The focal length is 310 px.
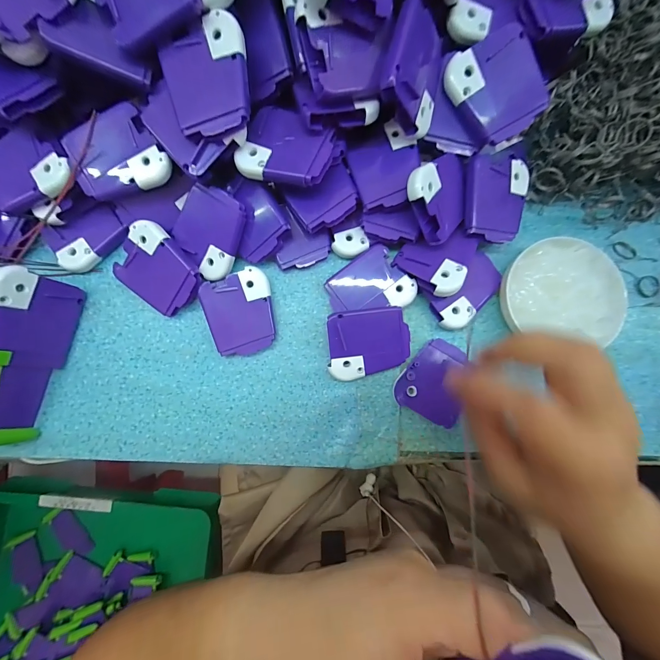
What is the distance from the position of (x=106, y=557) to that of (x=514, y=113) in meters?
0.76

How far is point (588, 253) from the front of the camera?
0.24 metres

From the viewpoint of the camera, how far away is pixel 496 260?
0.25 m

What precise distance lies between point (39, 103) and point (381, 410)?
314 millimetres

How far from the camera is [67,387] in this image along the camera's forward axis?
0.24 m

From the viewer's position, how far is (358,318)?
228 millimetres

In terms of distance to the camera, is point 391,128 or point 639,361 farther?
point 639,361

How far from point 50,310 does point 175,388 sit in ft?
0.34

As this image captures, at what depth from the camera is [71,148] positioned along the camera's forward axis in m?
0.21

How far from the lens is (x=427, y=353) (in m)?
0.24

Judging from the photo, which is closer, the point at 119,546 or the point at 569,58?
the point at 569,58

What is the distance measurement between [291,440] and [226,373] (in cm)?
7.2

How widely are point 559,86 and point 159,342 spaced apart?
1.172 ft

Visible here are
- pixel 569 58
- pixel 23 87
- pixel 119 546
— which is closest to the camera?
pixel 23 87

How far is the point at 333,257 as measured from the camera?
0.26 metres

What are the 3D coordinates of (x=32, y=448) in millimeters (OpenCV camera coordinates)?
(-223, 89, 232)

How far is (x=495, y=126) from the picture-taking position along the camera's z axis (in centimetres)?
21.3

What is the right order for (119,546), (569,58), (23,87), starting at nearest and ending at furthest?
(23,87)
(569,58)
(119,546)

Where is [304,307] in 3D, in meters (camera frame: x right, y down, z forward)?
(-0.020, -0.018, 0.251)

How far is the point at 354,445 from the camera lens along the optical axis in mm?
239

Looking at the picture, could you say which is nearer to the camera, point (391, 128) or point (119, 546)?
point (391, 128)

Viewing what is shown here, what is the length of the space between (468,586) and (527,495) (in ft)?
0.23

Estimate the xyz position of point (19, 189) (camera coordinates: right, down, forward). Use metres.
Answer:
(-0.215, -0.098, 0.215)
